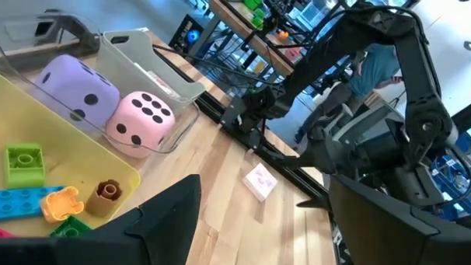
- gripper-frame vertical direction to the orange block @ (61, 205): Down
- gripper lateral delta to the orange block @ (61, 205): Left by 218 mm
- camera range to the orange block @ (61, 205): 278 mm
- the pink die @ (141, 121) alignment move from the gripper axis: Left by 167 mm; down by 43 mm
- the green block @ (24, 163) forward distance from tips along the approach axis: 164 mm
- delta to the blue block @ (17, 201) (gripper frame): Left by 258 mm; down by 97 mm; forward by 133 mm
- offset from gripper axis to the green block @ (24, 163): Left by 267 mm; down by 66 mm
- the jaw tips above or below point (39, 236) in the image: Above
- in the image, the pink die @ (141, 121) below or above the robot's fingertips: Above
